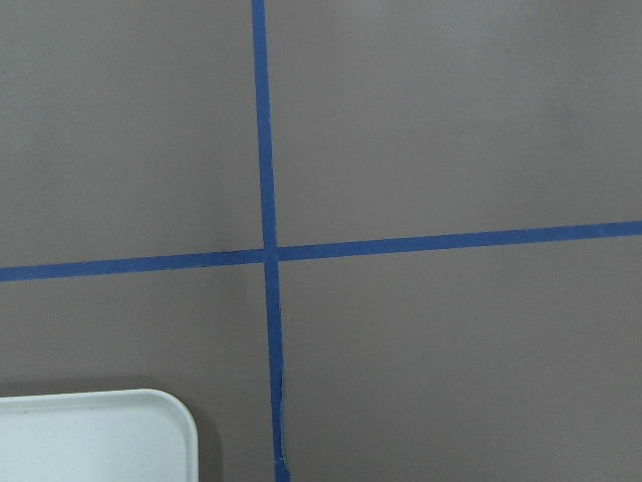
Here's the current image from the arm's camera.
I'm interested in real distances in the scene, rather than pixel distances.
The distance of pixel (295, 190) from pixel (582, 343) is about 223 mm.
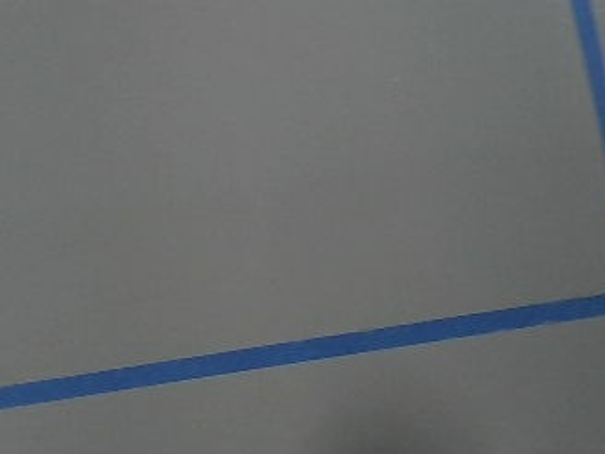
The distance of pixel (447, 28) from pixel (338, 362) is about 171 mm.
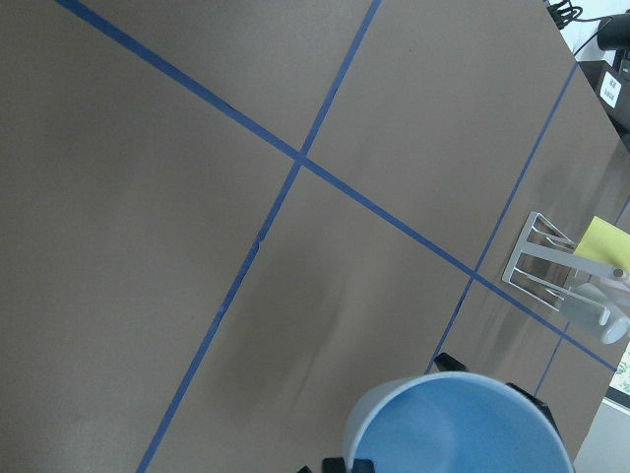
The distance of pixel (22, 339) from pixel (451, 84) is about 563 mm.
